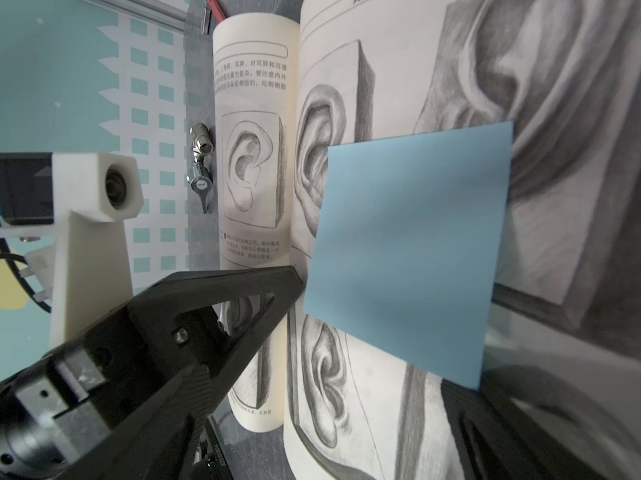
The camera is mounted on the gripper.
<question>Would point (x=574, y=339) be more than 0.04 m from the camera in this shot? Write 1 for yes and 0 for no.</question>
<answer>1</answer>
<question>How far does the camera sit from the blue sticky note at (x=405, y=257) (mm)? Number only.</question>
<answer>104</answer>
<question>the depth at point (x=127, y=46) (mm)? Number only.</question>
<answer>572</answer>
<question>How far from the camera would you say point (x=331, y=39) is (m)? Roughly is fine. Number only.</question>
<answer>0.13</answer>
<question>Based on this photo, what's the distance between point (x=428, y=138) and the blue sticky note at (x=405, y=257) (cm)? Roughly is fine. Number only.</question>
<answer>4</answer>
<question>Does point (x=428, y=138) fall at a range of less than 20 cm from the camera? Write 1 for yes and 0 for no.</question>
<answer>1</answer>
